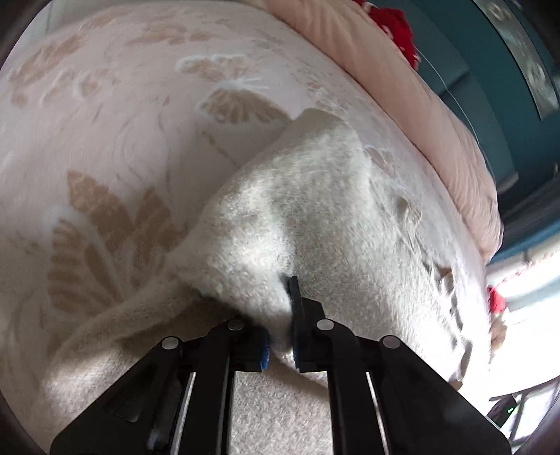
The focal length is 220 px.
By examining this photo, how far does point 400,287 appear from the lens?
19.2cm

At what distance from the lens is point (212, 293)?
0.09m

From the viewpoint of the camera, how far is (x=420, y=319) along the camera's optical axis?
20.2 cm

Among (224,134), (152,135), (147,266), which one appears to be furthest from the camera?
(224,134)

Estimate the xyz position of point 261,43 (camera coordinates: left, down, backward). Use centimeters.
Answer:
(3.0, -29.7, -25.1)

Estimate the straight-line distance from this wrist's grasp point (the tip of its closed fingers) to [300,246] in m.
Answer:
0.03

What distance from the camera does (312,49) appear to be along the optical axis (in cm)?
38.2

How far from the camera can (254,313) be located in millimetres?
85

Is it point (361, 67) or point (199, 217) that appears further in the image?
point (361, 67)

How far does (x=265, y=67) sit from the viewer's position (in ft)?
0.71

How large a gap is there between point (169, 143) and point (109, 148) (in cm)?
4.0

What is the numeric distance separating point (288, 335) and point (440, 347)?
0.979ft

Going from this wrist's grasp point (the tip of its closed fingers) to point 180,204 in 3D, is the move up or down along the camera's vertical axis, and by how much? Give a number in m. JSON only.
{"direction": "up", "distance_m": 0.048}

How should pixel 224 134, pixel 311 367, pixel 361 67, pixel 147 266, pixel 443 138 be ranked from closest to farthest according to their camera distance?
pixel 311 367 < pixel 147 266 < pixel 224 134 < pixel 361 67 < pixel 443 138

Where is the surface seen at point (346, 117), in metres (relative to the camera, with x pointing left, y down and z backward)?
(-0.097, -0.167, -0.282)

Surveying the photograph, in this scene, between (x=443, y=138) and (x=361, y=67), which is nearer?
(x=361, y=67)

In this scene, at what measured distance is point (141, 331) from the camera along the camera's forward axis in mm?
74

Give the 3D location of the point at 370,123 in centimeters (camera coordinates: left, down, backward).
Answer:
(-16.5, -19.6, -34.2)

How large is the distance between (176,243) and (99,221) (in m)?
0.04

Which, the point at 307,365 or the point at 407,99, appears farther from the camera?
the point at 407,99

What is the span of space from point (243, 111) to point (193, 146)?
0.214 feet

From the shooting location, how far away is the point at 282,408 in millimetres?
92

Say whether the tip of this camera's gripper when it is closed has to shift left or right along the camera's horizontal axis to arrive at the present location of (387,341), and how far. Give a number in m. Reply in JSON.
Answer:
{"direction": "right", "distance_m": 0.039}

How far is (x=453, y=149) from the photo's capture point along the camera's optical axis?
539 mm

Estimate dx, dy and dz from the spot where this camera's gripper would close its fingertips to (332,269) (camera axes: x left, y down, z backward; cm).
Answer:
(-3.6, -0.8, -1.4)

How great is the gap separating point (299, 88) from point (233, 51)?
9.9cm

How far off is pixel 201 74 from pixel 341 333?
0.22 meters
